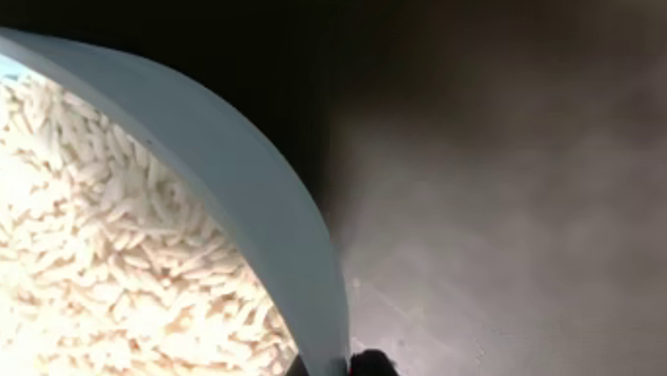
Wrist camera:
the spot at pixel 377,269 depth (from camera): 0.151 m
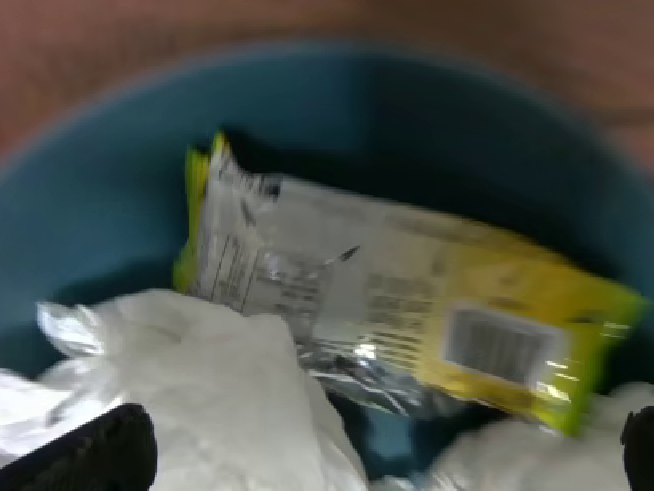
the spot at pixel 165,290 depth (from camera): 0.139 m
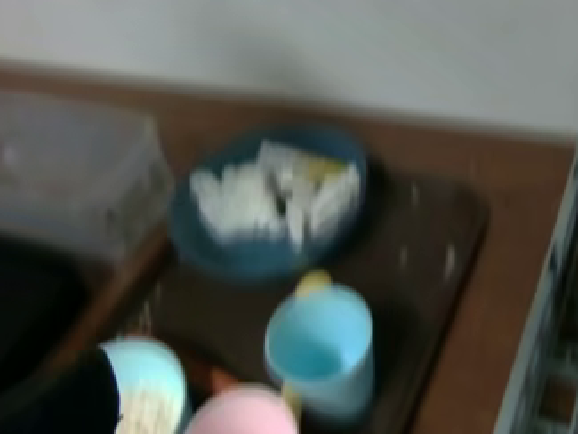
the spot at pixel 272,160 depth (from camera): 0.627 m
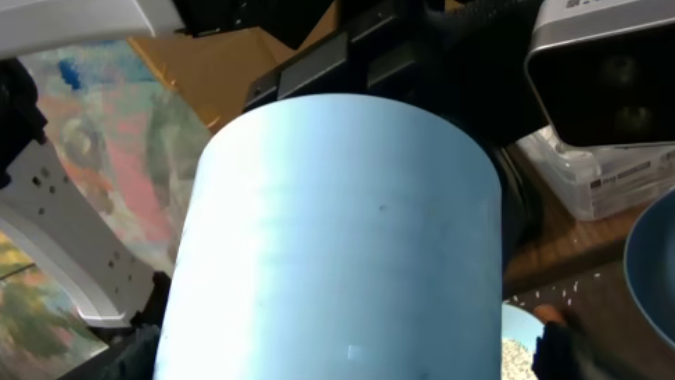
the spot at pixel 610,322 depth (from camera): 0.385 m
